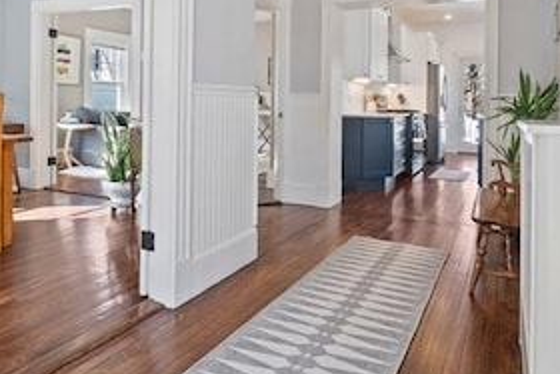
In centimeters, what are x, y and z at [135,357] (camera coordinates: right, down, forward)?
(-54, 62, 208)

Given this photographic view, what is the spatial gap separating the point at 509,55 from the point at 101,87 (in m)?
6.13

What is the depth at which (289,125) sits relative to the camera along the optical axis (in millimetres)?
4752

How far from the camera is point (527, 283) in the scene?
1.57 m

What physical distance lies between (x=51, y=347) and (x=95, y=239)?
1531 mm

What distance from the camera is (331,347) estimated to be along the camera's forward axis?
2.08 m

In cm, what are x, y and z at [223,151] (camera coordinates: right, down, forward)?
(-30, -22, 278)

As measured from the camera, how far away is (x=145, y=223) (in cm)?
254

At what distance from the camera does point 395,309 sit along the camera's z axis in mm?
2409

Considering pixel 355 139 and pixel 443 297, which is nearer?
pixel 443 297

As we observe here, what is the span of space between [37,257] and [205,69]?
161 cm

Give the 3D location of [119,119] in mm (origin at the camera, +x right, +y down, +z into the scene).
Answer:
(-1912, -875, 6073)

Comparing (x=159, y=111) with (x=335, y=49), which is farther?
(x=335, y=49)

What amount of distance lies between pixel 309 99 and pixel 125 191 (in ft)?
5.95

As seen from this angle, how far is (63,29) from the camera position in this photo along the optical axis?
675cm

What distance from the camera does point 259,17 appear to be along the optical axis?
20.0ft

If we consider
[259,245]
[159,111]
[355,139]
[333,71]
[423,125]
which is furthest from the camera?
[423,125]

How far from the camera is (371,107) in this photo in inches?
258

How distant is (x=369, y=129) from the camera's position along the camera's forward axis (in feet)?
17.4

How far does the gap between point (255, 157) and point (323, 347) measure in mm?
1342

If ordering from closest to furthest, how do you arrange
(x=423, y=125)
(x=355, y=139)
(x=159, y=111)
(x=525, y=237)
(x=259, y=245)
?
1. (x=525, y=237)
2. (x=159, y=111)
3. (x=259, y=245)
4. (x=355, y=139)
5. (x=423, y=125)

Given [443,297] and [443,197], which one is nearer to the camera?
[443,297]

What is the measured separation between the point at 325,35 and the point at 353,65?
99 cm
